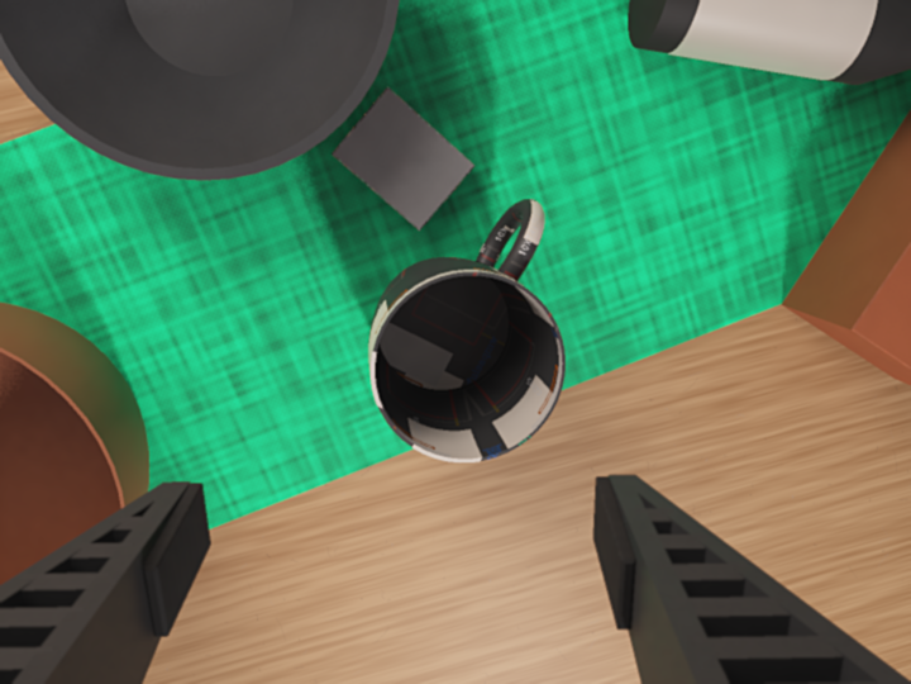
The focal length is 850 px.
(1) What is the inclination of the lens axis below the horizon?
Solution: ~75°.
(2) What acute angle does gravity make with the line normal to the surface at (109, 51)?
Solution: ~50°.
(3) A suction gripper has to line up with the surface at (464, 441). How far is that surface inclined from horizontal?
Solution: ~89°.
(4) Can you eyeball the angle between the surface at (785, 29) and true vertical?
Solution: ~61°.
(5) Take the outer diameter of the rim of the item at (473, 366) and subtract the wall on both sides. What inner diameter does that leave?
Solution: ~7.9cm.
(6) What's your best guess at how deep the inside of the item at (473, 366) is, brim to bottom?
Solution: ~8.7cm.
